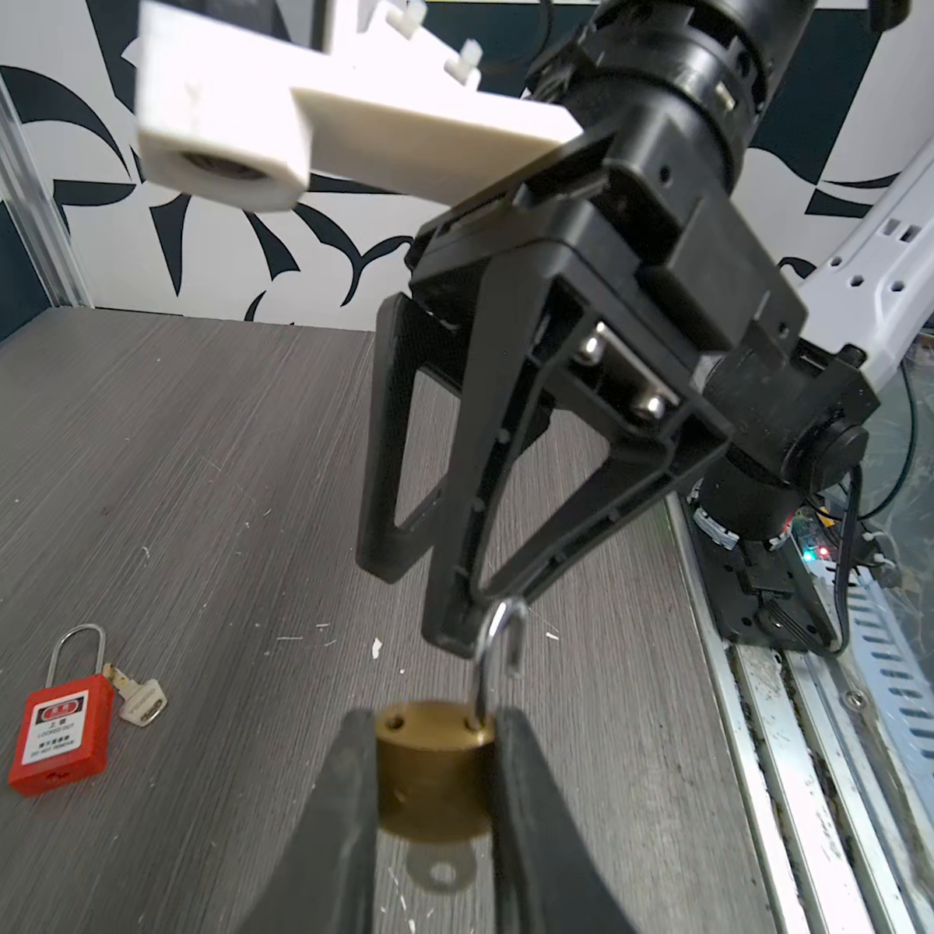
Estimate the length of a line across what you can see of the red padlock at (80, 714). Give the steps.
Actual size ≈ 4.7 cm
Opposite edges: (27, 702), (110, 722)
Size in the image = √((110 − 27)² + (722 − 702)²) = 85 px
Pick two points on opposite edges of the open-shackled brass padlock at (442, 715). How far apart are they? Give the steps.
Actual size ≈ 1.8 cm
Opposite edges: (389, 706), (493, 725)
Size in the image = √((493 − 389)² + (725 − 706)²) = 106 px
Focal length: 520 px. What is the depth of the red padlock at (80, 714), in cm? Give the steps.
Depth = focal length × actual size / size in the image = 520 × 4.7 / 85 = 28.8 cm
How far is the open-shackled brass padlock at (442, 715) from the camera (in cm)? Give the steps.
Depth = focal length × actual size / size in the image = 520 × 1.8 / 106 = 8.8 cm
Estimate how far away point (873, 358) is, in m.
0.29
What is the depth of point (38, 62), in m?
0.56
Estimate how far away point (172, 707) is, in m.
0.31
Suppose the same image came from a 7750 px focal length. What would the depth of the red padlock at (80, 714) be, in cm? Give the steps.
Depth = focal length × actual size / size in the image = 7750 × 4.7 / 85 = 428.5 cm
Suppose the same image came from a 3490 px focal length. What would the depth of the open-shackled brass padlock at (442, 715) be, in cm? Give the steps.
Depth = focal length × actual size / size in the image = 3490 × 1.8 / 106 = 59.3 cm
